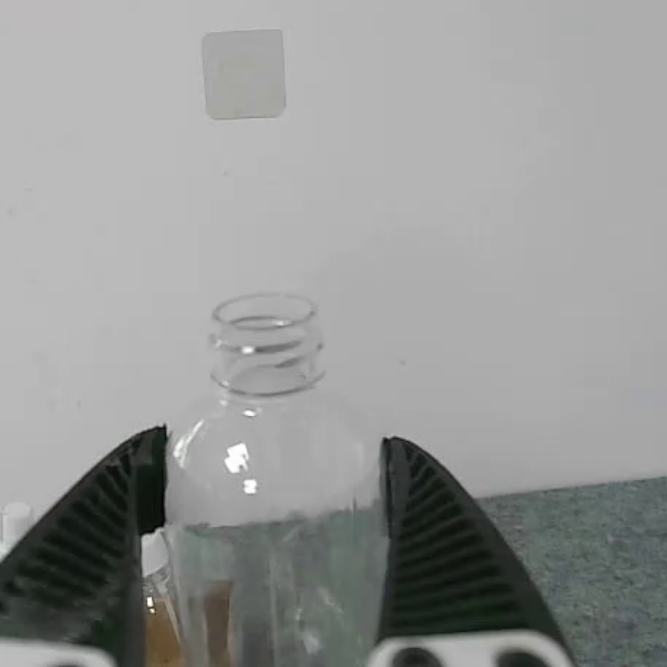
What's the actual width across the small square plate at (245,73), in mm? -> 61 mm
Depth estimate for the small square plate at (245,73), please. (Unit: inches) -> 19.6 in
